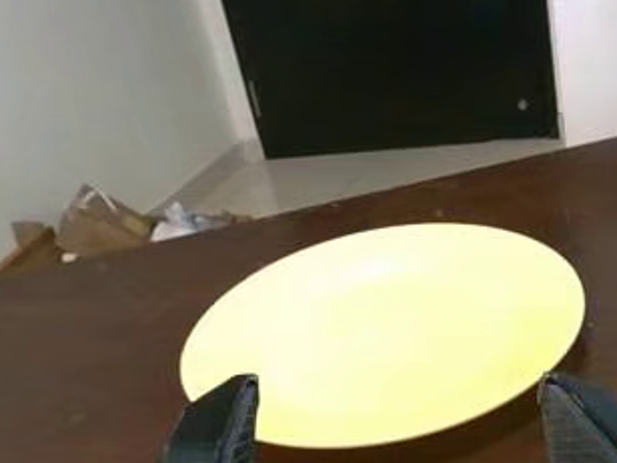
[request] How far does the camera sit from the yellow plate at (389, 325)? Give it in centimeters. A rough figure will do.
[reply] 44 cm
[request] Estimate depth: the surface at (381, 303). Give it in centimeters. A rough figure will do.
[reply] 46 cm
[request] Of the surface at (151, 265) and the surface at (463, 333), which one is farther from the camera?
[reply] The surface at (151, 265)
